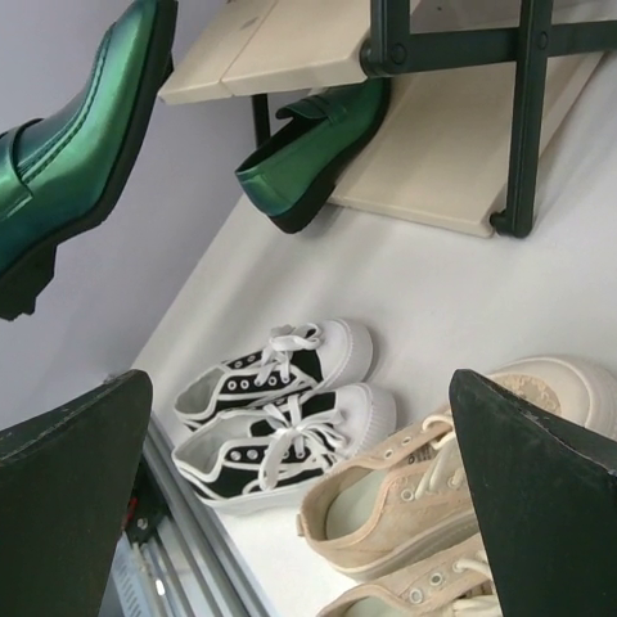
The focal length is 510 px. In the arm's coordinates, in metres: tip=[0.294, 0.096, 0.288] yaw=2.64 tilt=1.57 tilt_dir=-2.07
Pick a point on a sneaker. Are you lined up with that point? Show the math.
Sneaker: at (321, 356)
Spot straight below the gripper: (585, 560)
Offset right in the picture ~ -0.174 m
Offset up in the picture ~ 0.209 m
Picture right, in the arm's axes = (cos(yaw), sin(yaw)) = (cos(2.64), sin(2.64)) = (-0.877, 0.481)
Picture up, in the arm's axes = (-sin(yaw), cos(yaw)) = (-0.481, -0.877)
Move = offset right * picture right + offset up * picture up = -0.174 * (-0.877, 0.481) + 0.209 * (-0.481, -0.877) = (0.052, -0.267) m
Target = tip + move = (0.294, 0.096) + (0.052, -0.267) = (0.346, -0.171) m
Length of the move = sqrt(0.052**2 + (-0.267)**2) = 0.272 m
Lined up (within 0.02 m)? 0.272 >= 0.02, so no
